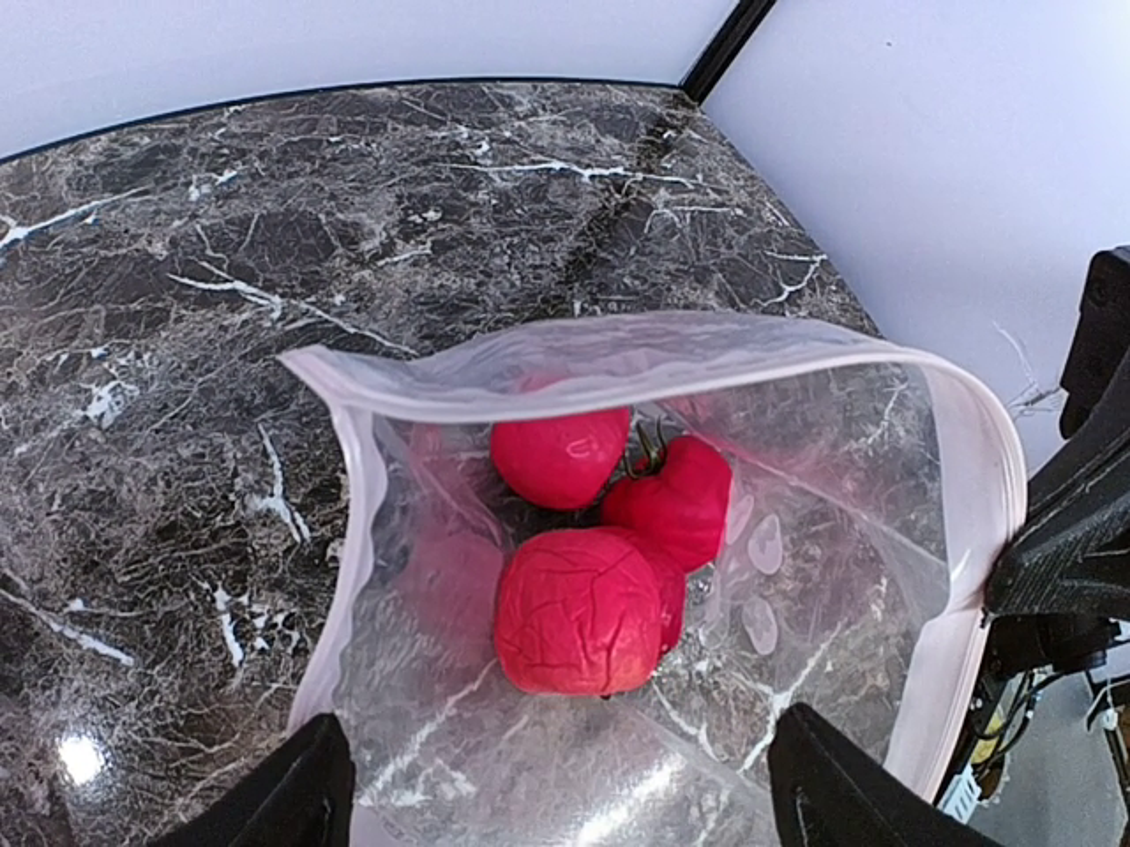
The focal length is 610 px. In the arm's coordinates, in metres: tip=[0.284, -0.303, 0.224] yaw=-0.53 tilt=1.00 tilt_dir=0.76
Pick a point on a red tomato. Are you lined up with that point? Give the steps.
Red tomato: pixel (555, 459)
Spot straight below the gripper: (388, 740)
Error right in the picture ≈ 0.062 m
Error up in the picture ≈ 0.136 m
Picture right, in the arm's axes = (cos(yaw), sin(yaw)) = (cos(-0.53), sin(-0.53)) = (0.863, -0.506)
Picture up, in the arm's axes = (-sin(yaw), cos(yaw)) = (0.506, 0.863)
Move = error right · picture right + error up · picture up = 0.062 · (0.863, -0.506) + 0.136 · (0.506, 0.863) = (0.122, 0.086) m
Goal = tip + move = (0.284, -0.303) + (0.122, 0.086) = (0.406, -0.217) m
Distance to move = √(0.122² + 0.086²) = 0.149 m
Lined up (within 0.02 m)? 0.149 ≥ 0.02, so no
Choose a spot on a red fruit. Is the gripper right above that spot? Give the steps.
Red fruit: pixel (578, 592)
Spot straight below the gripper: (388, 740)
Error right in the picture ≈ 0.042 m
Error up in the picture ≈ 0.053 m
Picture right, in the arm's axes = (cos(yaw), sin(yaw)) = (cos(-0.53), sin(-0.53)) = (0.863, -0.506)
Picture up, in the arm's axes = (-sin(yaw), cos(yaw)) = (0.506, 0.863)
Move = error right · picture right + error up · picture up = 0.042 · (0.863, -0.506) + 0.053 · (0.506, 0.863) = (0.063, 0.024) m
Goal = tip + move = (0.284, -0.303) + (0.063, 0.024) = (0.347, -0.279) m
Distance to move = √(0.063² + 0.024²) = 0.067 m
Lined up (within 0.02 m)? 0.067 ≥ 0.02, so no
